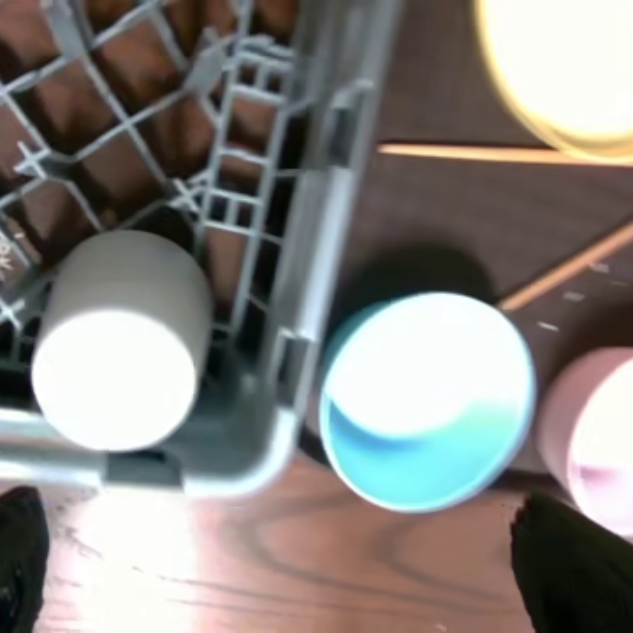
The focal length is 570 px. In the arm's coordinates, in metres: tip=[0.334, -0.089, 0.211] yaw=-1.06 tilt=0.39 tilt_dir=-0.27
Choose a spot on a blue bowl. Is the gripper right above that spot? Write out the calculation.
Blue bowl: pixel (421, 458)
Spot straight below the gripper: (191, 354)
Error right in the picture ~ 0.144 m
Error up in the picture ~ -0.092 m
Picture right, in the arm's axes = (cos(yaw), sin(yaw)) = (cos(-1.06), sin(-1.06)) = (0.489, -0.872)
Picture up, in the arm's axes = (-sin(yaw), cos(yaw)) = (0.872, 0.489)
Move = error right * picture right + error up * picture up = 0.144 * (0.489, -0.872) + (-0.092) * (0.872, 0.489) = (-0.010, -0.171) m
Target = tip + move = (0.334, -0.089) + (-0.010, -0.171) = (0.324, -0.260) m
Length of the move = sqrt((-0.010)**2 + (-0.171)**2) = 0.171 m
Lined up (within 0.02 m)? 0.171 >= 0.02, so no
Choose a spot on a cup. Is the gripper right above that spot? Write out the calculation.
Cup: pixel (120, 357)
Spot straight below the gripper: (191, 354)
Error right in the picture ~ -0.025 m
Error up in the picture ~ 0.000 m
Picture right, in the arm's axes = (cos(yaw), sin(yaw)) = (cos(-1.06), sin(-1.06)) = (0.489, -0.872)
Picture up, in the arm's axes = (-sin(yaw), cos(yaw)) = (0.872, 0.489)
Move = error right * picture right + error up * picture up = -0.025 * (0.489, -0.872) + 0.000 * (0.872, 0.489) = (-0.012, 0.022) m
Target = tip + move = (0.334, -0.089) + (-0.012, 0.022) = (0.322, -0.067) m
Length of the move = sqrt((-0.012)**2 + 0.022**2) = 0.025 m
Lined up (within 0.02 m)? 0.025 >= 0.02, so no
